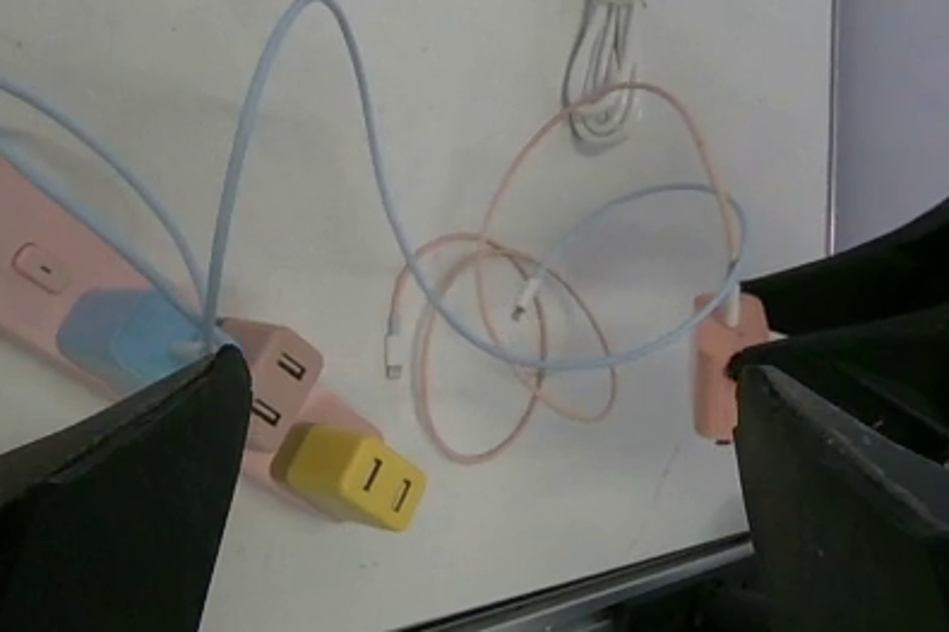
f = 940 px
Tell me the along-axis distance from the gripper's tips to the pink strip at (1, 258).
Roughly 10.7 cm
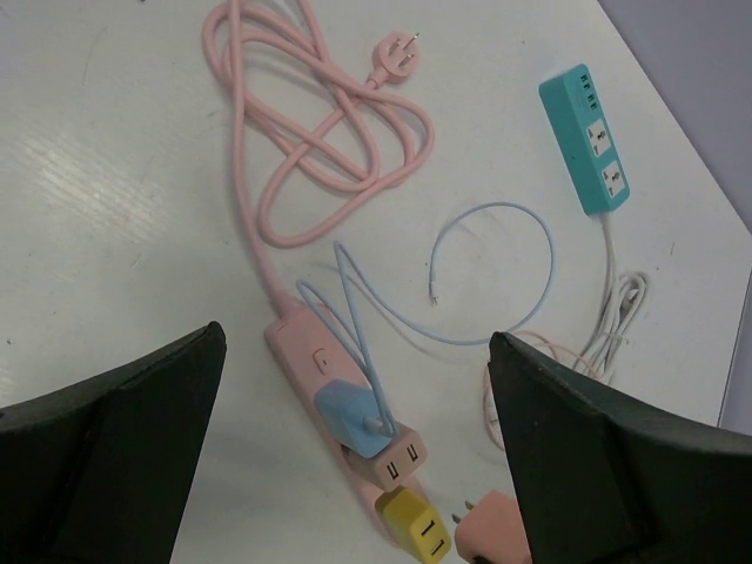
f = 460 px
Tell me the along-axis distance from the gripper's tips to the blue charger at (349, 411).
Roughly 3.9 cm
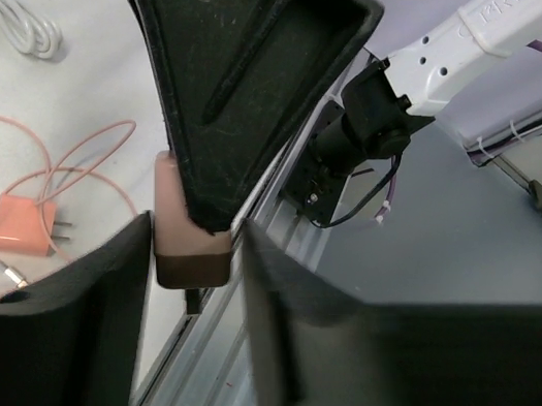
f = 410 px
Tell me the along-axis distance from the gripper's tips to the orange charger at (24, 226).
Roughly 8.5 cm
